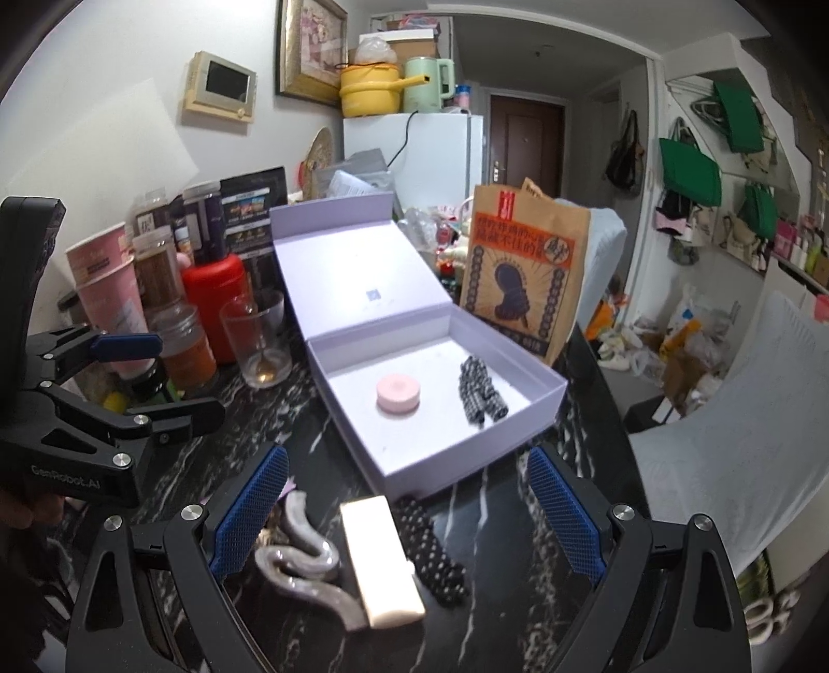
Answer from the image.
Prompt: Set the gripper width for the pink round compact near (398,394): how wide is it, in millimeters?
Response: around 48 mm

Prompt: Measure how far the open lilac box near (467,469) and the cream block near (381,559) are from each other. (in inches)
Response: around 5.0 in

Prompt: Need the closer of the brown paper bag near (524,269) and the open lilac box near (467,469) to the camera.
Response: the open lilac box

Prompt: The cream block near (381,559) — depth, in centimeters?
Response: around 18.1 cm

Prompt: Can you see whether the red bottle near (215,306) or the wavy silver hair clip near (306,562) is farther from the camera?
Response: the red bottle

